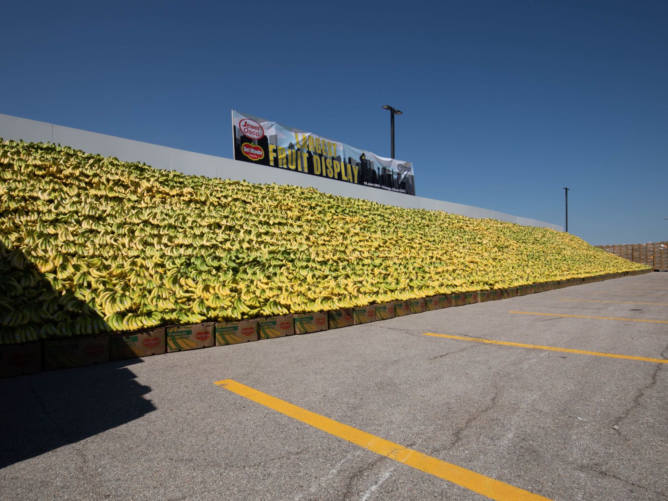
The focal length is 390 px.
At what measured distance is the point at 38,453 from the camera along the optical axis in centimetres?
265

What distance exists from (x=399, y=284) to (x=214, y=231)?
187 inches

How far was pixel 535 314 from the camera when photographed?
899 cm

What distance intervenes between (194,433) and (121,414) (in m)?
0.89

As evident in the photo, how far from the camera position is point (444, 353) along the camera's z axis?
5.44 meters

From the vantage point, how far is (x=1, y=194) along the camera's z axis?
626 centimetres

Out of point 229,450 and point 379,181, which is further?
point 379,181

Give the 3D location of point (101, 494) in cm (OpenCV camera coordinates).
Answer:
(-137, 143, 218)

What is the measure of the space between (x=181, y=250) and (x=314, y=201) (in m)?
6.06

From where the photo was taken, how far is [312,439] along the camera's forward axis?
9.44ft

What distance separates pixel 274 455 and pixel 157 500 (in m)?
0.78

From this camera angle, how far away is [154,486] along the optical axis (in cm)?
225

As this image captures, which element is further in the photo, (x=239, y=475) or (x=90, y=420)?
(x=90, y=420)

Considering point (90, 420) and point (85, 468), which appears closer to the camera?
point (85, 468)

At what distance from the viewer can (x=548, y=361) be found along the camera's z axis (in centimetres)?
498

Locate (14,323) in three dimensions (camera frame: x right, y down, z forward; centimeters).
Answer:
(-413, 94, 481)

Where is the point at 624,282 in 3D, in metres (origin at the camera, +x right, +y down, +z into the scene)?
(14.87, 1.65, 20.56)

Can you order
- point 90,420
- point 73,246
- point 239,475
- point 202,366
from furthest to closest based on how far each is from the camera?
point 73,246 → point 202,366 → point 90,420 → point 239,475

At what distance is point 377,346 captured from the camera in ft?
19.5

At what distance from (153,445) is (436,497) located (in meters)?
1.99

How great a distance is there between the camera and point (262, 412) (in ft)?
11.1

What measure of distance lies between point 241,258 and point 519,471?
20.9 feet

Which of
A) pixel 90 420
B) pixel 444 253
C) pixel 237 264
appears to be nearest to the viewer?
pixel 90 420
